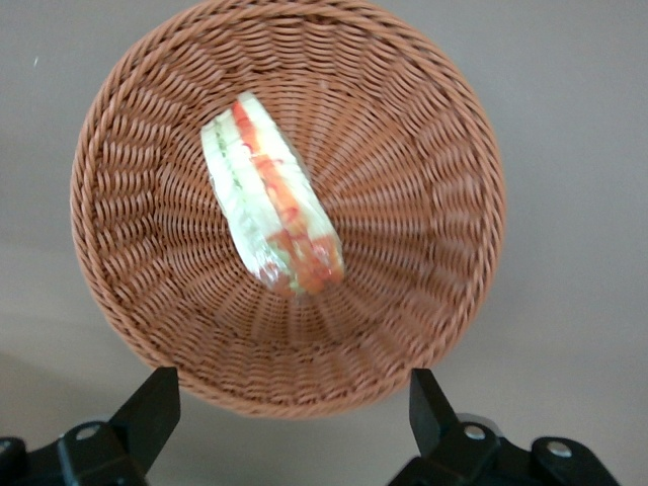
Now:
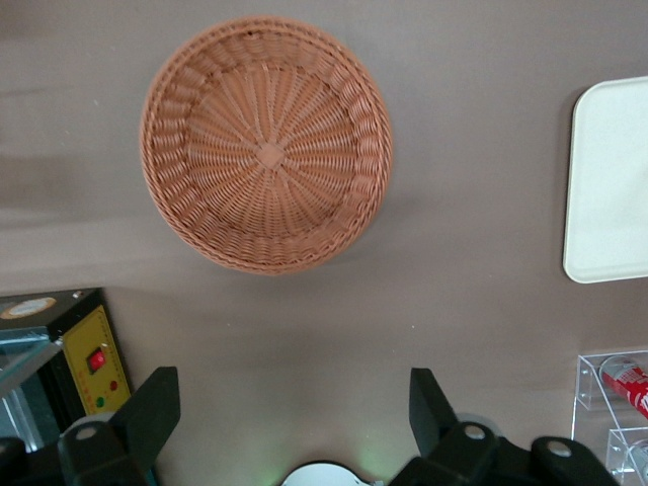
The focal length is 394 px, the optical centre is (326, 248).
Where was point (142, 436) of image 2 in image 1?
on the gripper
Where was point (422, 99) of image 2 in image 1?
[546, 199]
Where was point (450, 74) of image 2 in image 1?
[597, 174]
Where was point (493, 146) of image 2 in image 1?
[629, 295]
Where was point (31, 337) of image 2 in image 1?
out of view
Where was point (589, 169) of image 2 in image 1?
out of view
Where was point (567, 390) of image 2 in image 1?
out of view
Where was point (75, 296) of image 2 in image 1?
out of view
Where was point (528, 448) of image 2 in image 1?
on the gripper
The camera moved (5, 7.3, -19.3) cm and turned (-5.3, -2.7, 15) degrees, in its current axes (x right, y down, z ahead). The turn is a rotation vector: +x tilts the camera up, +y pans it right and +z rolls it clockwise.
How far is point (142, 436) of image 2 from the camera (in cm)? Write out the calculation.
Same point in image 1: it moves with the camera, so can't triangulate
Depth ~ 11.9 cm
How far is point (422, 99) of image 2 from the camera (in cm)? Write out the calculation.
Same point in image 1: (546, 199)
Lens distortion: small
Corrected for the turn = (546, 199) rotated by (5.3, 2.7, -15) degrees = (550, 99)
Parallax in x = 550 - 422 = 128 px
Pixels from centre = 550 - 326 = 224 px
Depth = (focal length * move right - pixels from centre * move ahead) / parallax = (394 * 5 - 224 * (-19.3)) / 128 = (1970 - (-4323.2)) / 128 = 6293.2 / 128 = 49.2 cm
